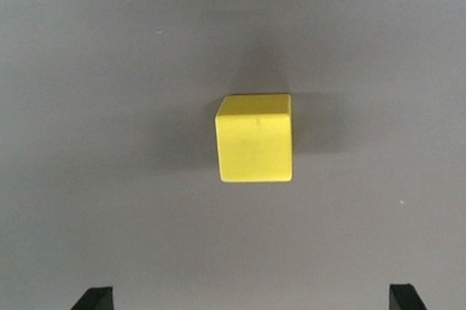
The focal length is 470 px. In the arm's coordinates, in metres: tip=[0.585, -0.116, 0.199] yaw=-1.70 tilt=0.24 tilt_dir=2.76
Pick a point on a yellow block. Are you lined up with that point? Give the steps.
Yellow block: pixel (251, 121)
Spot straight below the gripper: (278, 134)
Offset right in the picture ~ -0.017 m
Offset up in the picture ~ 0.009 m
Picture right, in the arm's axes = (cos(yaw), sin(yaw)) = (cos(-1.70), sin(-1.70)) = (-0.129, -0.992)
Picture up, in the arm's axes = (-sin(yaw), cos(yaw)) = (0.992, -0.129)
Move = offset right * picture right + offset up * picture up = -0.017 * (-0.129, -0.992) + 0.009 * (0.992, -0.129) = (0.011, 0.016) m
Target = tip + move = (0.585, -0.116) + (0.011, 0.016) = (0.596, -0.100) m
Distance to move = sqrt(0.011**2 + 0.016**2) = 0.019 m
Lined up (within 0.02 m)? 0.019 < 0.02, so yes
